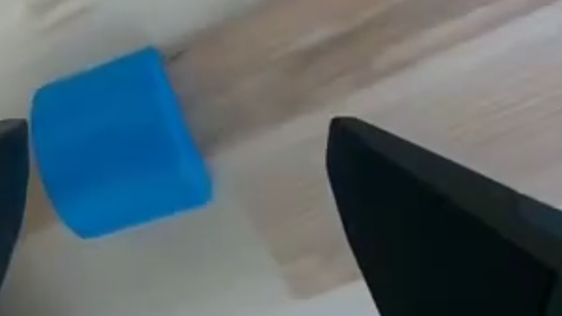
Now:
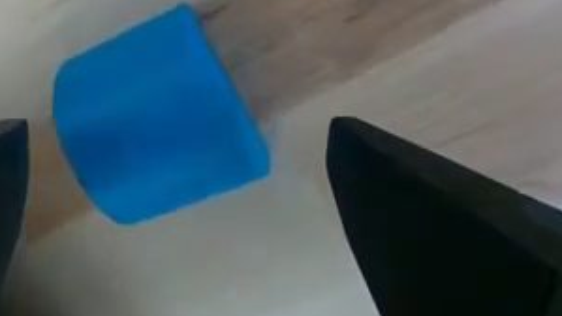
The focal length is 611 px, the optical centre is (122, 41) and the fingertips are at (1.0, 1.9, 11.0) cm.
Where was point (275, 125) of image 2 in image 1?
[219, 159]
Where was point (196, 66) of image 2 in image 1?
[158, 101]
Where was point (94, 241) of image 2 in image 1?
[54, 255]
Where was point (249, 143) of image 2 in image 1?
[196, 173]
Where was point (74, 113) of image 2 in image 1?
[48, 133]
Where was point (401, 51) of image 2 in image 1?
[326, 105]
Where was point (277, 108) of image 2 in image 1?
[222, 144]
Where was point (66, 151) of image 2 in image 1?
[40, 166]
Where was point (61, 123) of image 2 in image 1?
[36, 140]
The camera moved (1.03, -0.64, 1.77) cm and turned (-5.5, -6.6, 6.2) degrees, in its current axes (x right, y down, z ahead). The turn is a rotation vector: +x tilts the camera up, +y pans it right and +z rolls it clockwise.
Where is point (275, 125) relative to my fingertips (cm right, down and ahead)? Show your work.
Same point in image 1: (219, 159)
Lens distortion: small
Without the rotation = (219, 159) rotated by (5.5, 6.6, -6.2) degrees = (300, 86)
Shift in y = 86 − 125 = -39 px
Pixels from centre = 86 − 41 = 45 px
Depth = (focal length × move down − pixels from centre × move ahead) ÷ shift = (611 × (-0.64) − 45 × 1.77) ÷ (-39) = (-391.04 − 79.65) ÷ (-39) = -470.69 ÷ (-39) = 12.1 cm
Right of the camera = (x − centre x) × depth ÷ focal length = (275 − 122) × 12.1 ÷ 611 = 3.0 cm
Down from the camera = (y − centre y) × depth ÷ focal length = (125 − 41) × 12.1 ÷ 611 = 1.7 cm
From the fingertips = (right, down, depth) − fingertips = (3.0, 1.7, 12.1) − (1.0, 1.9, 11.0) = (2.0, -0.2, 1.1) cm
Is that point where the fingertips would close? maybe
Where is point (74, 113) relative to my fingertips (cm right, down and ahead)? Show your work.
Same point in image 1: (48, 133)
Lens distortion: small
Without the rotation = (48, 133) rotated by (5.5, 6.6, -6.2) degrees = (126, 77)
Shift in x = 126 − 74 = 52 px
Pixels from centre = 126 − 122 = 4 px
Depth = (focal length × move right − pixels from centre × move ahead) ÷ shift = (611 × 1.03 − 4 × 1.77) ÷ 52 = (629.33 − 7.08) ÷ 52 = 622.25 ÷ 52 = 12.0 cm
Right of the camera = (x − centre x) × depth ÷ focal length = (74 − 122) × 12.0 ÷ 611 = -0.9 cm
Down from the camera = (y − centre y) × depth ÷ focal length = (113 − 41) × 12.0 ÷ 611 = 1.4 cm
From the fingertips = (right, down, depth) − fingertips = (-0.9, 1.4, 12.0) − (1.0, 1.9, 11.0) = (-1.9, -0.5, 1.0) cm
Is that point where the fingertips would close? maybe
